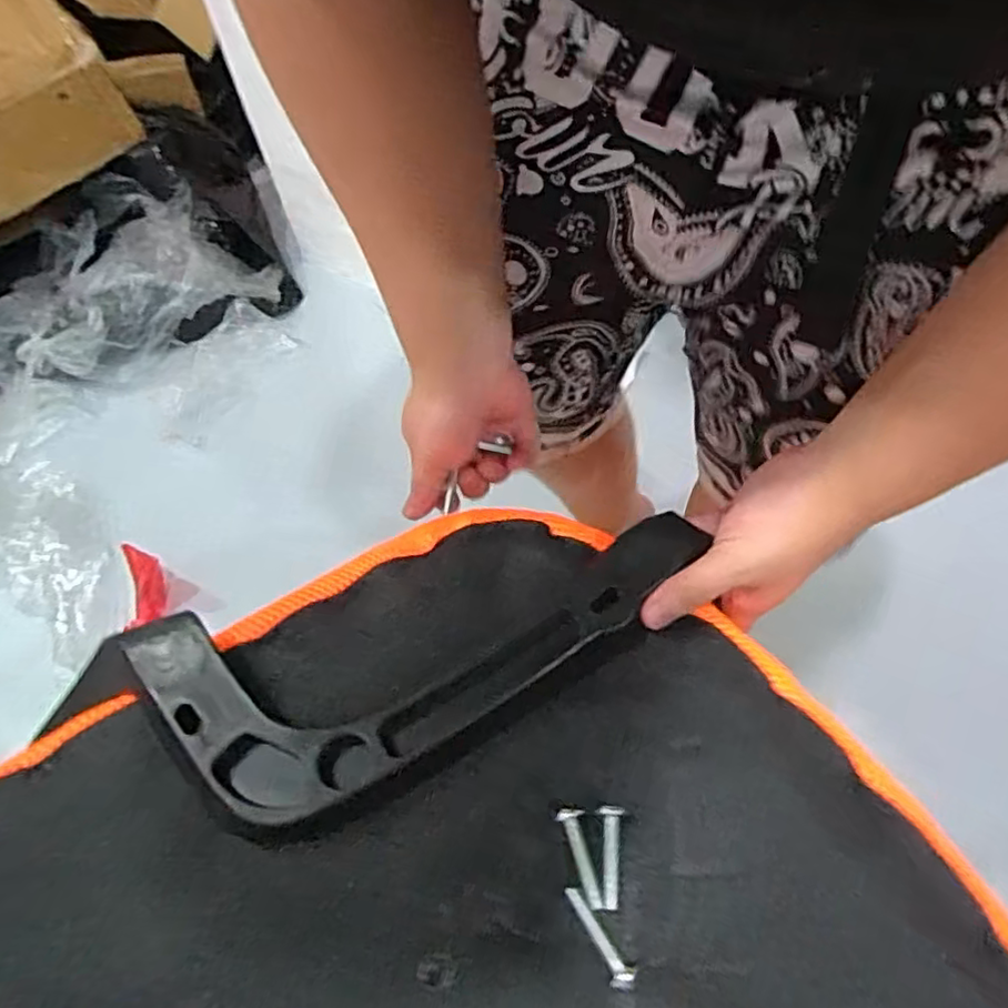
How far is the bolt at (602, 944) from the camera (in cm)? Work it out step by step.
Endpoints: (575, 887), (627, 990)
Real size ≈ 4.5 cm
Size in pixels = √((627 - 575)² + (990 - 887)²) = 115 px
Focal length ≈ 710 px
Depth = focal length × real size / size in pixels = 710 × 4.5 / 115 = 27.8 cm
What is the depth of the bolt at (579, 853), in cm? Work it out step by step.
Endpoints: (571, 807), (593, 910)
Real size ≈ 4.3 cm
Size in pixels = √((593 - 571)² + (910 - 807)²) = 105 px
Depth = focal length × real size / size in pixels = 710 × 4.3 / 105 = 29.1 cm
